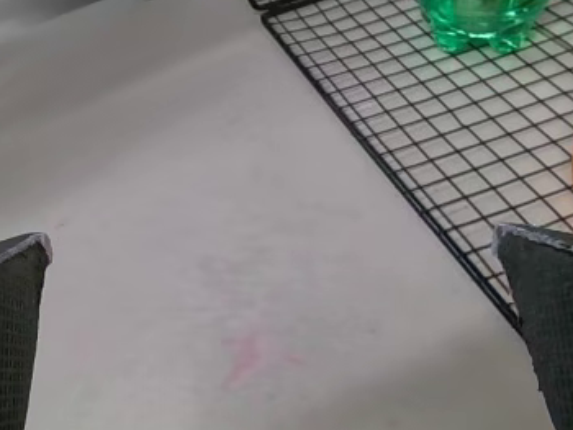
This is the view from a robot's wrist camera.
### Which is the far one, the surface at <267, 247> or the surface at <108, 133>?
The surface at <108, 133>

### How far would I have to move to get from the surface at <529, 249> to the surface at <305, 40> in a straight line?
277 mm

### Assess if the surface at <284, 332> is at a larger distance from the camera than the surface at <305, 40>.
No

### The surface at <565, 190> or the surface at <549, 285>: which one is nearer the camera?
The surface at <549, 285>

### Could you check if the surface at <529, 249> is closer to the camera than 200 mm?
Yes

